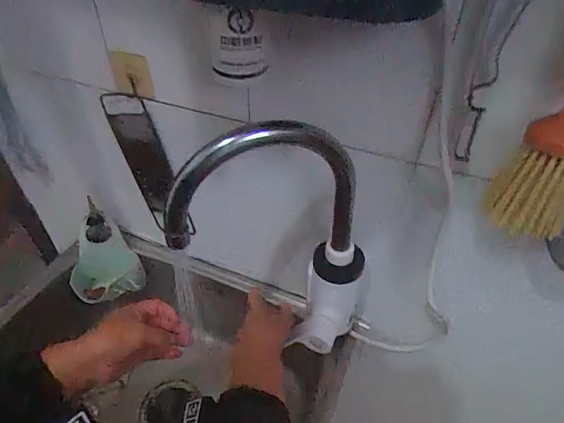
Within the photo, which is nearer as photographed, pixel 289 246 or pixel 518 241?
pixel 518 241

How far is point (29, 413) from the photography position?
1.228 ft

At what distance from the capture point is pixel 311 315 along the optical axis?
1.726 ft

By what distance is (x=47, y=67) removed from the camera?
2.013 ft

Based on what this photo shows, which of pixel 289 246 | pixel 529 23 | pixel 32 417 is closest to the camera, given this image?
pixel 529 23

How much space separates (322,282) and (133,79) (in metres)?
0.378

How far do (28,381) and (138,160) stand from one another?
342mm

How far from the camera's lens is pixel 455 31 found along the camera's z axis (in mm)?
319

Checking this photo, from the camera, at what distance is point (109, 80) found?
57.1 cm

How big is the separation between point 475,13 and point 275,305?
51.8cm

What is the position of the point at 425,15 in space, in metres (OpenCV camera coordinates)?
(0.101, -0.137, 0.274)

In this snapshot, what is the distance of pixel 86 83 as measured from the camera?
591 mm

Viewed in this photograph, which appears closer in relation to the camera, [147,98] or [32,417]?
[32,417]

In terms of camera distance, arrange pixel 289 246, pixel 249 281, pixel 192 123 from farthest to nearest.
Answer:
pixel 249 281, pixel 289 246, pixel 192 123

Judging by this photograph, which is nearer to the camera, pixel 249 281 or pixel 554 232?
pixel 554 232

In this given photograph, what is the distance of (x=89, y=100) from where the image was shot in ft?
1.962

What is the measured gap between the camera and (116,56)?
534 millimetres

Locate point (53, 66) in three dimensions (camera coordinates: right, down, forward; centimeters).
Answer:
(-35.7, -22.5, 60.8)

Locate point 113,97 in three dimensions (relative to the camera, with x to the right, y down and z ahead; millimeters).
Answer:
(-245, -165, 566)

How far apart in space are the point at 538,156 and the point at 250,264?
465 mm

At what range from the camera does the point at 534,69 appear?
1.052 ft

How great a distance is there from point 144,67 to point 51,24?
0.182 meters

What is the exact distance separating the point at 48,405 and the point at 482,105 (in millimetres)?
495
